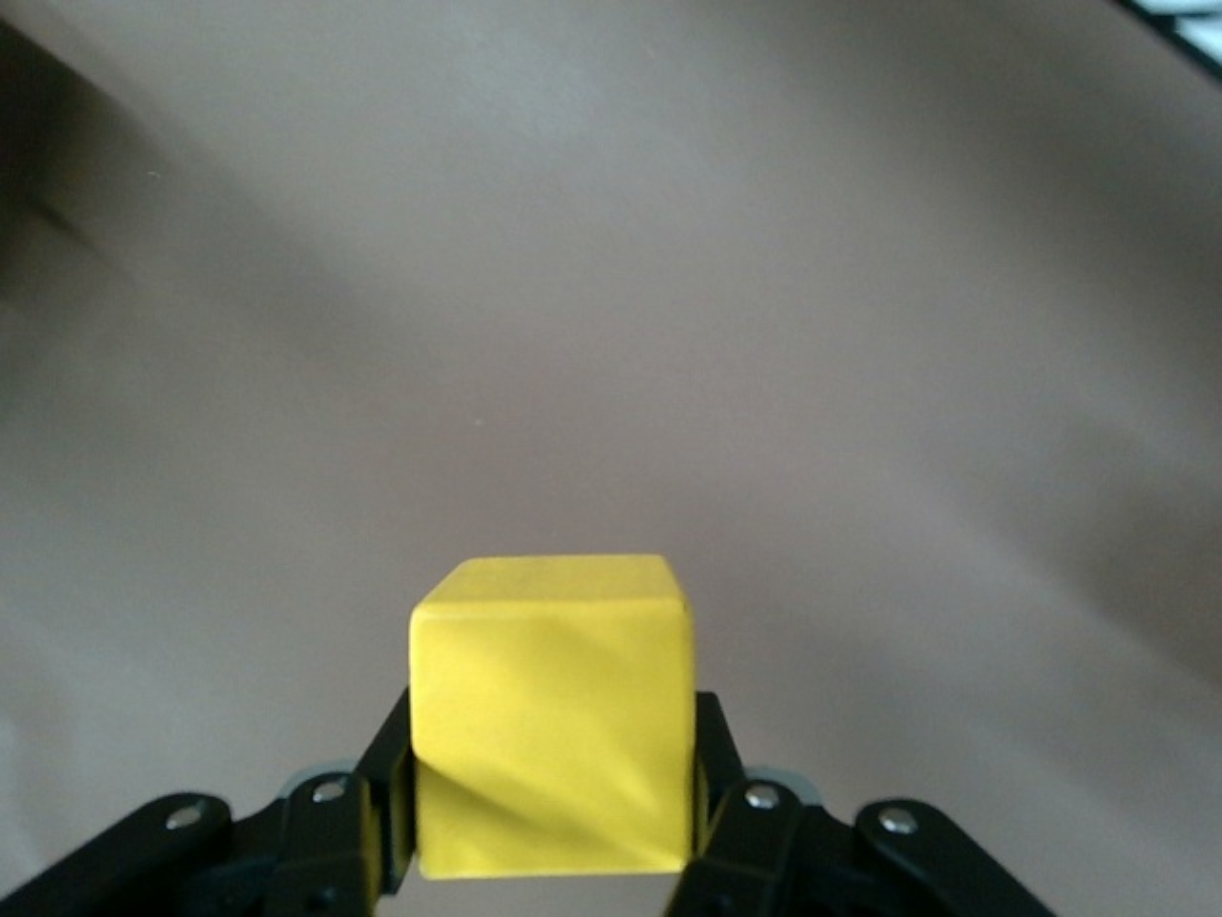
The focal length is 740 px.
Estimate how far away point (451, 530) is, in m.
0.518
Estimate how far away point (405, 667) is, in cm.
54.6
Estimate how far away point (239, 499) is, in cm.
53.7
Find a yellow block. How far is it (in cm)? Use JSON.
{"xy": [554, 679], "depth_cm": 13.7}
